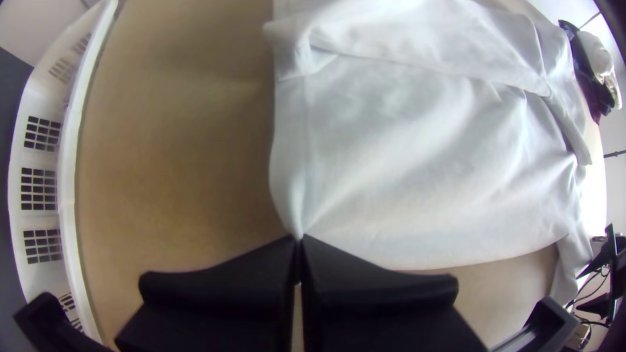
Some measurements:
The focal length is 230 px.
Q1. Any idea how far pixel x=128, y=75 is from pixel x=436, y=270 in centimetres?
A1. 35.2

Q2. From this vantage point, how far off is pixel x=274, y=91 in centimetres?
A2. 17.2

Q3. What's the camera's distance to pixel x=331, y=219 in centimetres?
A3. 16.3

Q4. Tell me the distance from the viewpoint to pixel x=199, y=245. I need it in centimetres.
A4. 15.6

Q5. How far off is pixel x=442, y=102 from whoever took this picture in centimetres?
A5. 17.8

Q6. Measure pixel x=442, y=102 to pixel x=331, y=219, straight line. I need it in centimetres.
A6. 14.5

